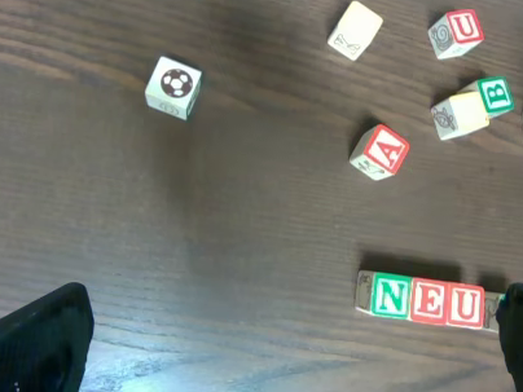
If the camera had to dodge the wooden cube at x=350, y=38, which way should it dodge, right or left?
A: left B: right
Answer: A
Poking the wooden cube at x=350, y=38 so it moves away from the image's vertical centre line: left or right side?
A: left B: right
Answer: A
